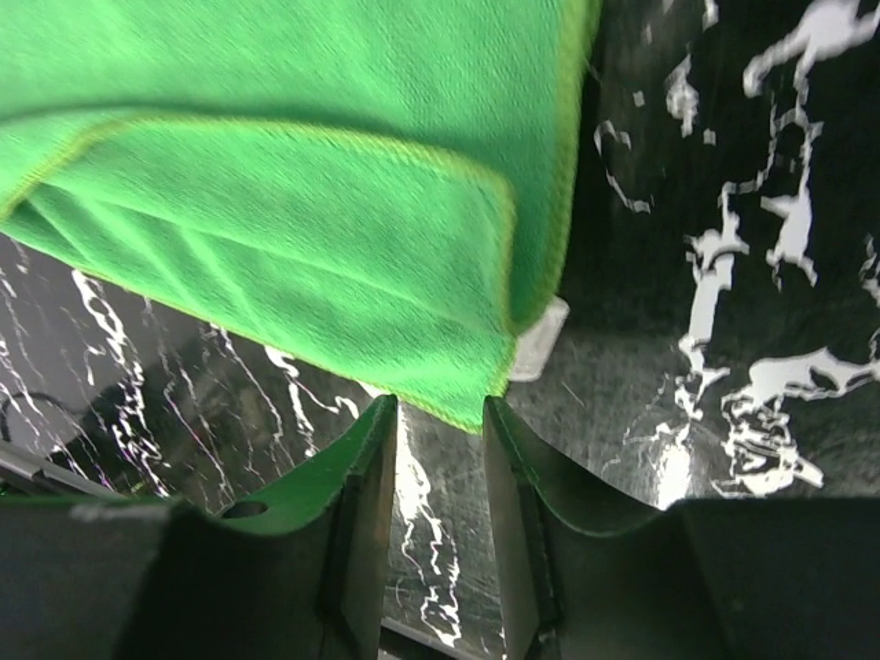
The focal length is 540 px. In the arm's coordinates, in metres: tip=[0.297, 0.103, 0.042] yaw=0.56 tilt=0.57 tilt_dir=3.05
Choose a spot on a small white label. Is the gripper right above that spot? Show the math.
Small white label: at (536, 344)
Spot straight below the gripper: (480, 356)
Error right in the image ≈ 0.016 m
Error up in the image ≈ 0.005 m
Image right, in the arm's axes = (cos(yaw), sin(yaw)) = (cos(0.56), sin(0.56)) = (0.847, 0.531)
Image up, in the arm's axes = (-sin(yaw), cos(yaw)) = (-0.531, 0.847)
Move = error right × image right + error up × image up = 0.016 × (0.847, 0.531) + 0.005 × (-0.531, 0.847) = (0.011, 0.013) m
Goal = tip + move = (0.297, 0.103) + (0.011, 0.013) = (0.308, 0.116) m
Distance to move = √(0.011² + 0.013²) = 0.017 m
Lined up (within 0.02 m)? 0.017 < 0.02, so yes
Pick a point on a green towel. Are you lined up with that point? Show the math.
Green towel: at (334, 179)
Spot straight below the gripper: (480, 356)
Error right in the image ≈ -0.044 m
Error up in the image ≈ 0.052 m
Image right, in the arm's axes = (cos(yaw), sin(yaw)) = (cos(0.56), sin(0.56)) = (0.847, 0.531)
Image up, in the arm's axes = (-sin(yaw), cos(yaw)) = (-0.531, 0.847)
Move = error right × image right + error up × image up = -0.044 × (0.847, 0.531) + 0.052 × (-0.531, 0.847) = (-0.065, 0.021) m
Goal = tip + move = (0.297, 0.103) + (-0.065, 0.021) = (0.232, 0.124) m
Distance to move = √((-0.065)² + 0.021²) = 0.068 m
Lined up (within 0.02 m)? 0.068 ≥ 0.02, so no
